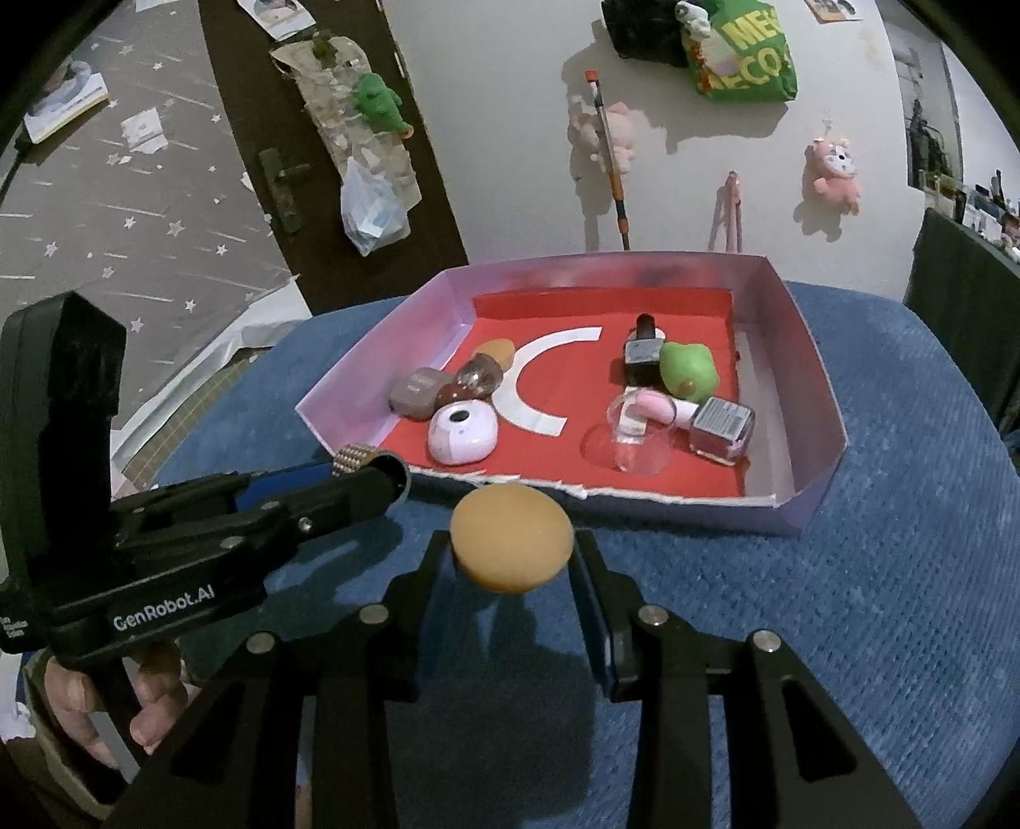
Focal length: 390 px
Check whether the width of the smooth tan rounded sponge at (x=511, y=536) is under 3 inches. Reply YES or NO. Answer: YES
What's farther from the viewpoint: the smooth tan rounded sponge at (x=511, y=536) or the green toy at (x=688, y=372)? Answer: The green toy
